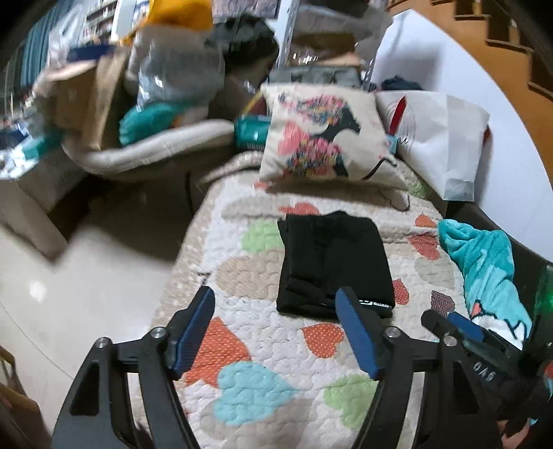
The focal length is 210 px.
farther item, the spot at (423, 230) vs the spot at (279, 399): spot at (423, 230)
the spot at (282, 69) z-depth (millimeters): 675
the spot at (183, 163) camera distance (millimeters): 504
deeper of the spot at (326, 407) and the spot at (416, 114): spot at (416, 114)
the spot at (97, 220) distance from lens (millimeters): 793
